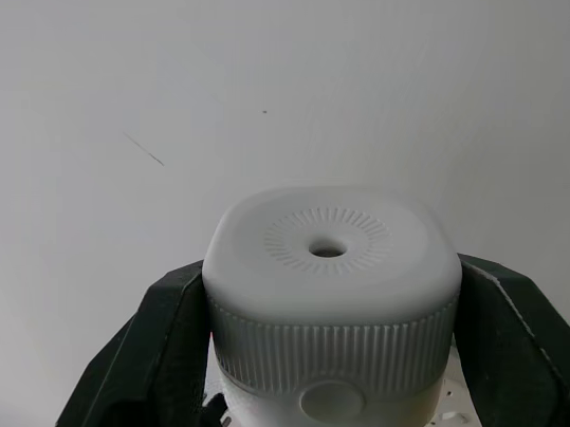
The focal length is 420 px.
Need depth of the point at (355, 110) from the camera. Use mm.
Roughly 239 mm.
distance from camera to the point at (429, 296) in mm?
The point at (429, 296) sits about 75 mm away.
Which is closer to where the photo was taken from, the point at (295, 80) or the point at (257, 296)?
The point at (257, 296) is closest.
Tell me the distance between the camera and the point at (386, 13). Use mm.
I'd say 210 mm.
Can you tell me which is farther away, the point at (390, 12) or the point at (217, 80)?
Probably the point at (217, 80).
